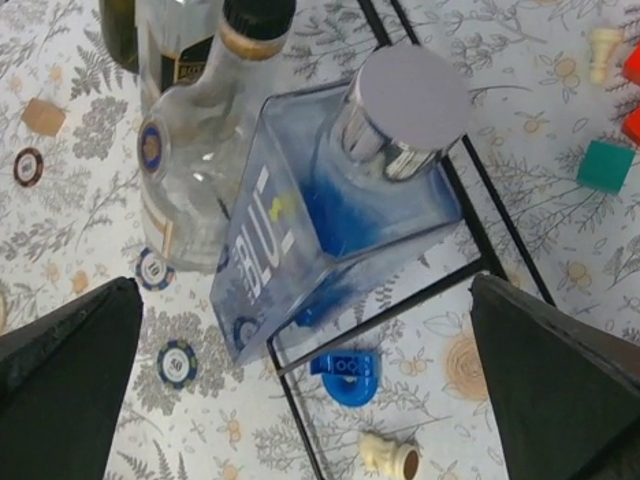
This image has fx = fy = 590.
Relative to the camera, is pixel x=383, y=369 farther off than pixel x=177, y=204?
Yes
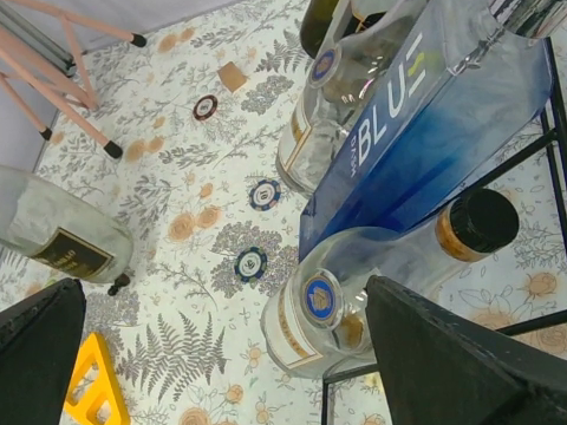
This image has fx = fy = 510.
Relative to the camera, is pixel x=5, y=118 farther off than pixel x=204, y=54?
Yes
